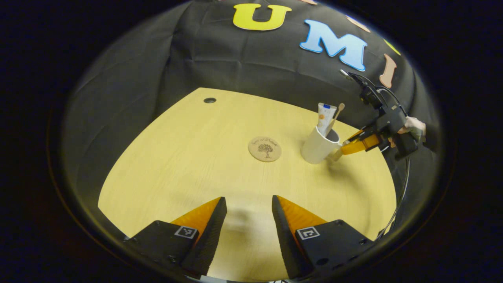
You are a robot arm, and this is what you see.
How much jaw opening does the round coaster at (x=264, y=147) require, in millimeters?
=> 101 mm
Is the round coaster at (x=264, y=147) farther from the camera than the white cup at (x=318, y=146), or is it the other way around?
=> The round coaster
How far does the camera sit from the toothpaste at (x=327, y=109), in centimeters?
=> 28.2 cm
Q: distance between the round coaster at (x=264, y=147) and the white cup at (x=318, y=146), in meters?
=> 0.160 m
